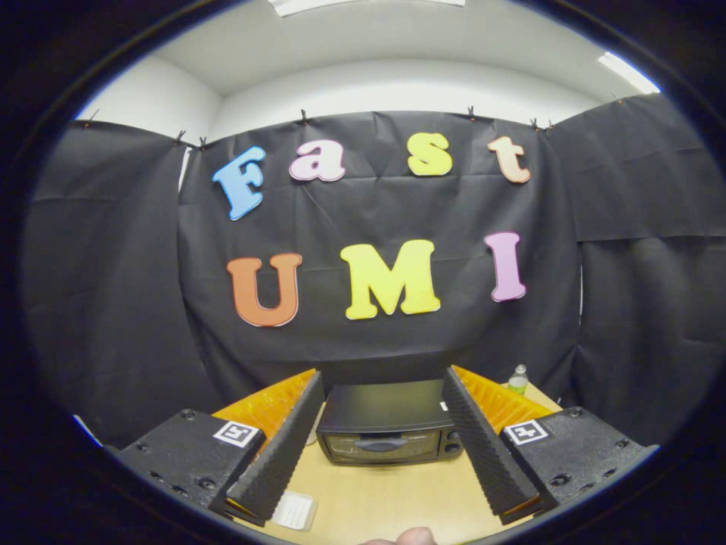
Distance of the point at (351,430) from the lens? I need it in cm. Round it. 42
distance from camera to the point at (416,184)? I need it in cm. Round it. 95
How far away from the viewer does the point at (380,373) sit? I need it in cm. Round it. 87
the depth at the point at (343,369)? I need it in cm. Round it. 87
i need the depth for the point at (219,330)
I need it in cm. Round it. 87
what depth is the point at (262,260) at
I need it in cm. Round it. 93
